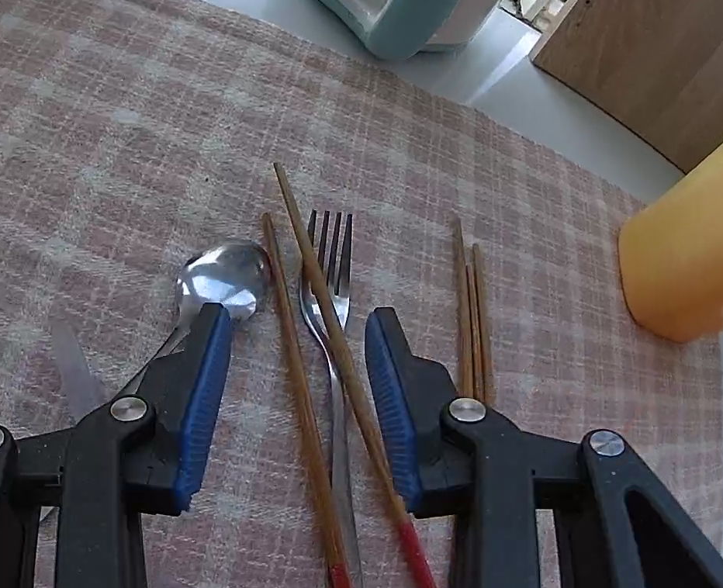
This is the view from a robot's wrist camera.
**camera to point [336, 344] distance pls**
0.204 m.

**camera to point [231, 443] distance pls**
0.180 m.

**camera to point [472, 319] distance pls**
0.249 m.

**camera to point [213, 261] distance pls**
0.196 m.

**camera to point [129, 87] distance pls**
0.205 m.

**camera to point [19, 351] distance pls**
0.150 m.

